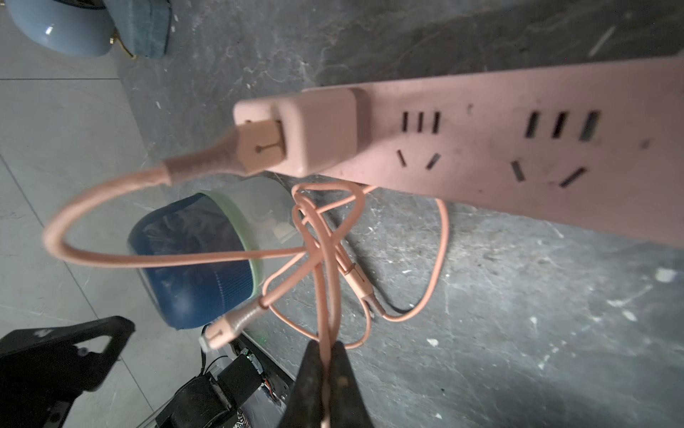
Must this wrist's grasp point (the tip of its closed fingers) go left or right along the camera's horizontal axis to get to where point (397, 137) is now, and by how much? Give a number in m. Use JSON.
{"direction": "right", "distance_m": 0.029}

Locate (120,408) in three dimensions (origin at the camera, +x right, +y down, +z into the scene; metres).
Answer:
(-0.493, 0.426, 0.564)

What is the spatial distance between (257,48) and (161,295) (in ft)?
0.56

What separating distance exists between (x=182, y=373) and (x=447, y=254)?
0.81 metres

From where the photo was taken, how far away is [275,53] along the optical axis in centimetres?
16.9

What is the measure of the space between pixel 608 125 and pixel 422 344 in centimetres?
15.7

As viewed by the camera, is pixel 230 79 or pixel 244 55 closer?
pixel 244 55

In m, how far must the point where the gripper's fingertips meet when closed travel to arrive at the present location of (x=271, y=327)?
0.29

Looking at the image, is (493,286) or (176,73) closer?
(493,286)

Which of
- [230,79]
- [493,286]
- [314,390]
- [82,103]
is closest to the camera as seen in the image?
[314,390]

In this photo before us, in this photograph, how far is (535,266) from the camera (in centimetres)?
11.3

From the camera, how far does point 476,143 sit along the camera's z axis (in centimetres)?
8.7

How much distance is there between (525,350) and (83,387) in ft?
0.97

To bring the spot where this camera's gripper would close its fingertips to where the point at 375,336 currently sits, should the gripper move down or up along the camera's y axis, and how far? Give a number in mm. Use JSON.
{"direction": "down", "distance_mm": 48}

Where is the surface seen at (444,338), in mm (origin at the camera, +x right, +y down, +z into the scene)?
(78, 78, 162)

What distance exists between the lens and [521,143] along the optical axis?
0.261ft

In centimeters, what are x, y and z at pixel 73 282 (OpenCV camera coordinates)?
(-50.4, 12.5, 47.0)

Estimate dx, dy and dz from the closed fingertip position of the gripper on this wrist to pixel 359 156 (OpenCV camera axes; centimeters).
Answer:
(1.5, -7.8, 2.5)

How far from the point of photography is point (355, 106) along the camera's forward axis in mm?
97

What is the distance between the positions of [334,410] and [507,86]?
0.335ft

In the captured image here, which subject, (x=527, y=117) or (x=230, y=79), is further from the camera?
(x=230, y=79)

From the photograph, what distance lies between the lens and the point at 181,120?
0.30 meters

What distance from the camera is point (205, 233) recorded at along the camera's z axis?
156 mm

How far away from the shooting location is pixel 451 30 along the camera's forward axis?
0.336ft

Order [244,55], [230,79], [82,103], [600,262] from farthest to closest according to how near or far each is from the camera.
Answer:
[82,103]
[230,79]
[244,55]
[600,262]

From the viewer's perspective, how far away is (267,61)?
0.578 feet

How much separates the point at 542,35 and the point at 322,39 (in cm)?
10.5
